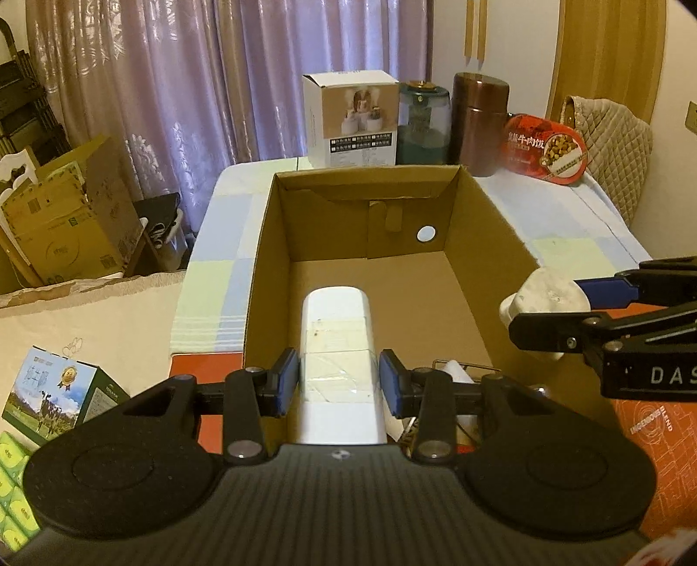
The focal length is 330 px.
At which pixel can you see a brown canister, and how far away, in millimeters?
[479,122], 504 millimeters

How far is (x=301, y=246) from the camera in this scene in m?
0.391

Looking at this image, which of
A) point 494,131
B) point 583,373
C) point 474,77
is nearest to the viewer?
point 583,373

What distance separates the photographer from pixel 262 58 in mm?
1080

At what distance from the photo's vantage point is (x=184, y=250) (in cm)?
143.0

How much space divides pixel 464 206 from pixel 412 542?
346mm

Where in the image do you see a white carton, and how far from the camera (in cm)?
(351, 123), 46.8 cm

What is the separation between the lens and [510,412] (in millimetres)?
68

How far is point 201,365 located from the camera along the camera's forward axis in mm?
311

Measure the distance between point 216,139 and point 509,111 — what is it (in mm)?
1207

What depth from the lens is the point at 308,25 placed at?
3.340 ft

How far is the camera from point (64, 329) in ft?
2.148

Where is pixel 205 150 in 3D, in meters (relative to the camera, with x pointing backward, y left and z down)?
(-1.354, 0.633, -0.592)

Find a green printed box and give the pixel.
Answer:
(57,392)

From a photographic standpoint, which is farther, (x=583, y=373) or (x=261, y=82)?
(x=261, y=82)

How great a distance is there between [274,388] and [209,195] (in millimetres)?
1600

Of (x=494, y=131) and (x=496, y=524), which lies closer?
(x=496, y=524)

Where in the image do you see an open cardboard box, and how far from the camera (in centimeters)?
[492, 209], 27.7 centimeters

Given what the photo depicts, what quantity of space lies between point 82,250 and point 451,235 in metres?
1.017

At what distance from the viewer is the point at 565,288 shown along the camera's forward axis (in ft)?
0.490

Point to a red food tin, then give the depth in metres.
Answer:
(545, 150), 0.537 metres

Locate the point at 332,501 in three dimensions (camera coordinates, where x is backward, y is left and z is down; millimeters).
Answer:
(-47, 1, 39)

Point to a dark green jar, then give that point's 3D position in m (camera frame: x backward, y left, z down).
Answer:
(423, 119), at (-0.494, -0.140, -0.266)
